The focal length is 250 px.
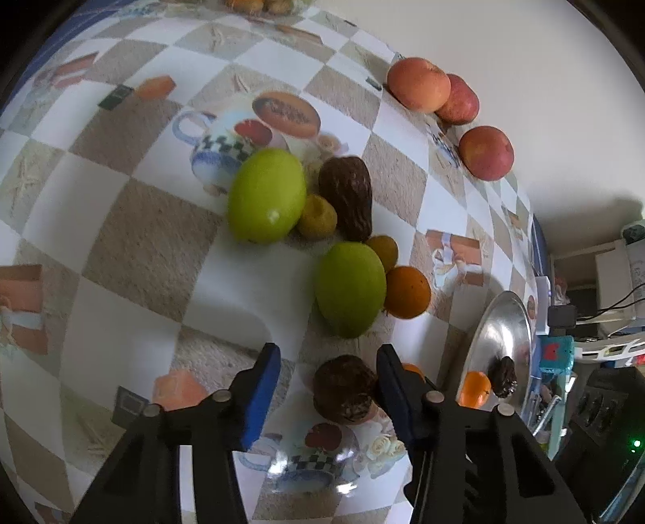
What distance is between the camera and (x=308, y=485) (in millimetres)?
125

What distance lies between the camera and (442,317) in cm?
20.0

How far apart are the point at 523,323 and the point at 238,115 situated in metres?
0.38

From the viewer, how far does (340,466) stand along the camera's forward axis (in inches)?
5.42

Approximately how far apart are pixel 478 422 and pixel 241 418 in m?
0.07

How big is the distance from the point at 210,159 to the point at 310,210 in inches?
2.71

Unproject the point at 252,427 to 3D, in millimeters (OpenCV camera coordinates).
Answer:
(-23, 44, 65)

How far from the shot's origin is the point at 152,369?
9.7 centimetres

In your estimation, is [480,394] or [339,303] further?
[480,394]

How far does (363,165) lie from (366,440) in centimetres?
18.4

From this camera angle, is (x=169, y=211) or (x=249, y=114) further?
(x=249, y=114)

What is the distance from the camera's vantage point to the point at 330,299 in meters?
0.12

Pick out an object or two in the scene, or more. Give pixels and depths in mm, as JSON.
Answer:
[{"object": "dark brown wrinkled fruit", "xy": [345, 389], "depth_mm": 118}]

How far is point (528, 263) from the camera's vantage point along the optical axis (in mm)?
343

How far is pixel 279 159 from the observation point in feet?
0.34

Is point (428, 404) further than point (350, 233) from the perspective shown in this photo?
No

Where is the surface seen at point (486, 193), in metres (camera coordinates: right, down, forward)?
(0.225, -0.127, 0.280)

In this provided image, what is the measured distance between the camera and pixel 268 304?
0.13m
